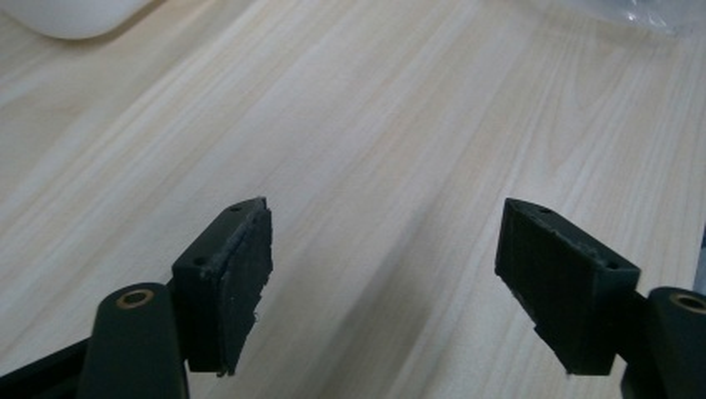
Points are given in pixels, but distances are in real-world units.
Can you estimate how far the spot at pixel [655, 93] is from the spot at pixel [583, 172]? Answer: Straight line: 7.0 centimetres.
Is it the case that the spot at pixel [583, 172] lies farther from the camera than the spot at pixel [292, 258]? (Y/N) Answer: Y.
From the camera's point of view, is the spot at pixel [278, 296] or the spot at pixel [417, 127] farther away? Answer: The spot at pixel [417, 127] sits farther back.
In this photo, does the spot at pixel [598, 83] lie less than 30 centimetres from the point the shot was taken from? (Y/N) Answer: Y.
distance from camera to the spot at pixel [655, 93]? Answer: Looks like 18.2 centimetres.
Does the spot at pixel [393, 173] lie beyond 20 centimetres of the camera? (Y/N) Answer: N.
